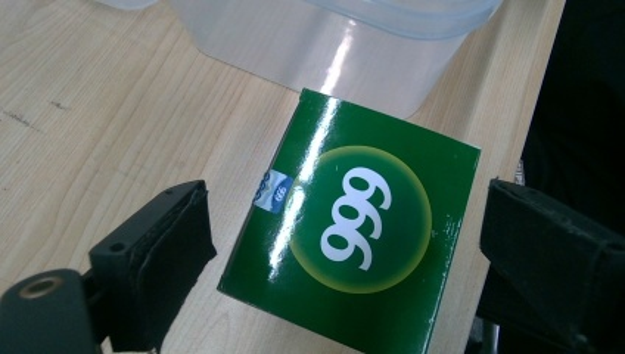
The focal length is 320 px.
3D dist the spot at (217, 115) to the spot at (339, 59)	93 millimetres
the spot at (575, 186) minus the spot at (140, 78) depth	51 millimetres
which farther the spot at (339, 59) vs the spot at (491, 65)	the spot at (491, 65)
the spot at (217, 115) z-depth	216 millimetres
farther from viewpoint the spot at (553, 73) vs the spot at (462, 34)	the spot at (553, 73)
the spot at (140, 78) distance from the spot at (575, 186)	363 millimetres
range the spot at (553, 73) to the spot at (491, 65)	90 millimetres
